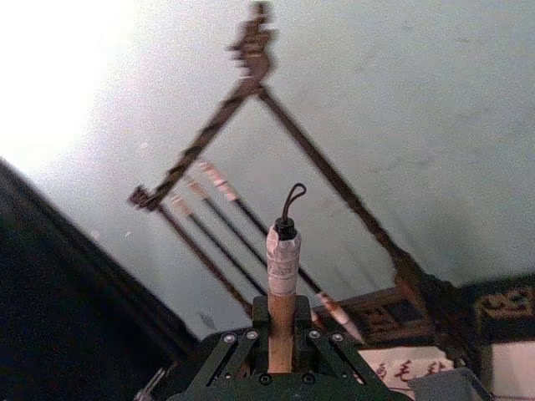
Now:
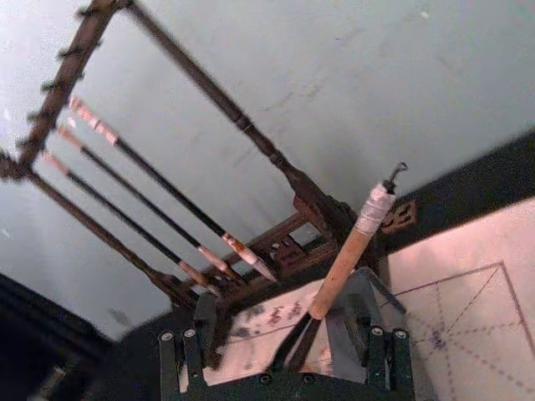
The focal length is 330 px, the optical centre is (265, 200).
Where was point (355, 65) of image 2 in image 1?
[477, 142]
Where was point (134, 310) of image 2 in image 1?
[220, 318]
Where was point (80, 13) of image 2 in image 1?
[222, 103]
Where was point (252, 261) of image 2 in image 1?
[344, 321]
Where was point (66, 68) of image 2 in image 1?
[202, 137]
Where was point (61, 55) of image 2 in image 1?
[201, 130]
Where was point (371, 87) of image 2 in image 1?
[493, 164]
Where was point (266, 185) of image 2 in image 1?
[363, 238]
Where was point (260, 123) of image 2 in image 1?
[365, 182]
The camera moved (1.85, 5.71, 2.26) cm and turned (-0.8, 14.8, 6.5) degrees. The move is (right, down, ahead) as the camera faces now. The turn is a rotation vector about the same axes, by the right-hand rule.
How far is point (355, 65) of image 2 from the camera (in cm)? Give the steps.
Same point in image 1: (477, 142)
Lens distortion: small
Corrected for the turn = (477, 142) rotated by (0.8, -14.8, -6.5) degrees = (365, 128)
Shift in y = 128 − 65 = 63 px
Pixels from centre = 128 − 200 = -72 px
Depth = (focal length × move down − pixels from centre × move ahead) / shift = (330 × 5.71 − (-72) × 2.26) / 63 = (1884.3 − (-162.72)) / 63 = 2047.02 / 63 = 32.5 cm
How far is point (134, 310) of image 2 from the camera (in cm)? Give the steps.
Same point in image 1: (220, 318)
Lens distortion: small
Corrected for the turn = (220, 318) rotated by (0.8, -14.8, -6.5) degrees = (143, 330)
Shift in y = 330 − 310 = 20 px
Pixels from centre = 330 − 200 = 130 px
Depth = (focal length × move down − pixels from centre × move ahead) / shift = (330 × 5.71 − 130 × 2.26) / 20 = (1884.3 − 293.8) / 20 = 1590.5 / 20 = 79.5 cm
